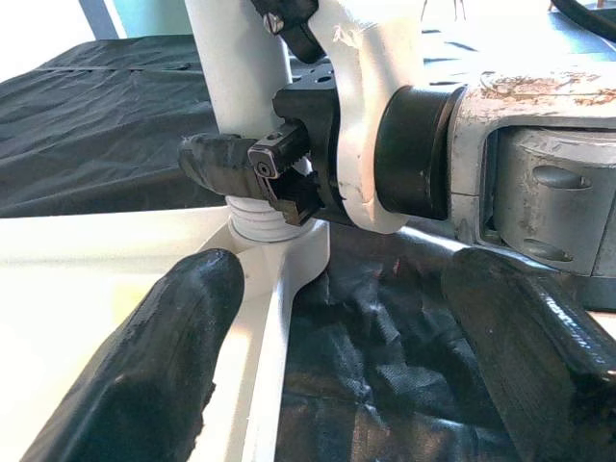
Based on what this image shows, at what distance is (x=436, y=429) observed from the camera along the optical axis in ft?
0.47

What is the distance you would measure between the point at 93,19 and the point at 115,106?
1.461 feet

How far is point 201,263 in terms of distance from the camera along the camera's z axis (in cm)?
8.8

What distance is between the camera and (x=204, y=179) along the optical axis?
0.18 meters

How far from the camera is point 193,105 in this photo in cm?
38.9

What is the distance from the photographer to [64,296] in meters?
0.20

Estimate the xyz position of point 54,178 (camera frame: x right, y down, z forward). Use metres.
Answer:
(-0.215, -0.045, 0.321)

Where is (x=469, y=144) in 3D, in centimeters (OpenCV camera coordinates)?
(4.1, -2.3, 10.3)

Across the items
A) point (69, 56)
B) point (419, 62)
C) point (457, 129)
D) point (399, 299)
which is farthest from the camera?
point (69, 56)

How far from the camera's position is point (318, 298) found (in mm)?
194

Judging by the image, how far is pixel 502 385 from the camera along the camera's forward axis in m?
0.07

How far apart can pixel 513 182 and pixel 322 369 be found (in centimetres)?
10.7

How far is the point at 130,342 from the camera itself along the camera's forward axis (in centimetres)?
6.2

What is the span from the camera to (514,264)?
7.8 centimetres

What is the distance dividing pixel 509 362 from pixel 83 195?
314 millimetres

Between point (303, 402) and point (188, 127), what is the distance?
0.28 m

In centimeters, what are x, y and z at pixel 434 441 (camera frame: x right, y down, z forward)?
(4.3, 7.4, 14.0)

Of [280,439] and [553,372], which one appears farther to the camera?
[280,439]

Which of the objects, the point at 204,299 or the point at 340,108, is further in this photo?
the point at 340,108

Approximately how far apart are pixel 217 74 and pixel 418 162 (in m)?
0.09

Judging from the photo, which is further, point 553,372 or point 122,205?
point 122,205

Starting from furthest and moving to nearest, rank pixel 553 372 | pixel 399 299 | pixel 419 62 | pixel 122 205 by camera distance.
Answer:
pixel 122 205 → pixel 399 299 → pixel 419 62 → pixel 553 372

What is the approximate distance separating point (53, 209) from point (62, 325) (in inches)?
5.45
